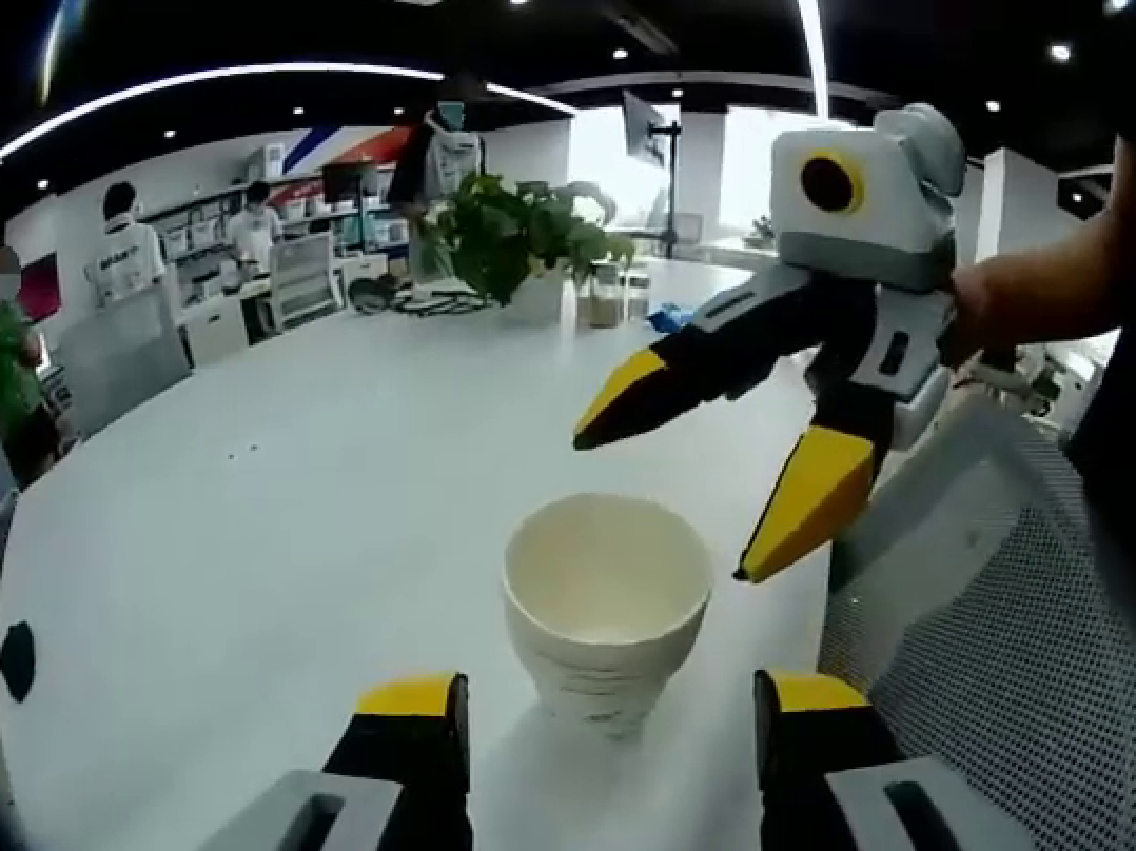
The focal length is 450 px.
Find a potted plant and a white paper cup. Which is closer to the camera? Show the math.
Potted plant: pixel (504, 241), depth: about 66.7 cm
White paper cup: pixel (608, 578), depth: about 17.3 cm
Depths: 17.3 < 66.7
Answer: white paper cup
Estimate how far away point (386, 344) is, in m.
0.735
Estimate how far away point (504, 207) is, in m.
0.669
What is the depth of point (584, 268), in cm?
77.4
